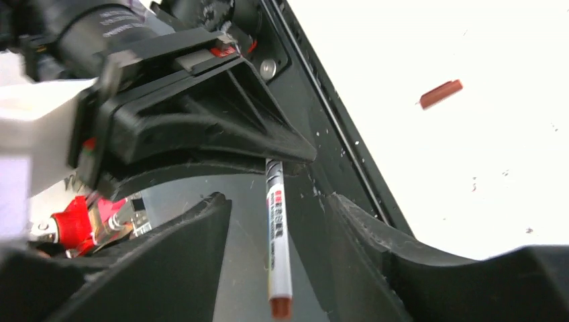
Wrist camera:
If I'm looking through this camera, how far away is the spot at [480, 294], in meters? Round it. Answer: 0.04
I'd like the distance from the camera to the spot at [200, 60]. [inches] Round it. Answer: 6
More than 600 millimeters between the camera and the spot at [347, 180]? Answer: No.
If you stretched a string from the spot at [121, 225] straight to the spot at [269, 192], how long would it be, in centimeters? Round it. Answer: 72
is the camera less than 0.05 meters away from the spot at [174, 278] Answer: No.
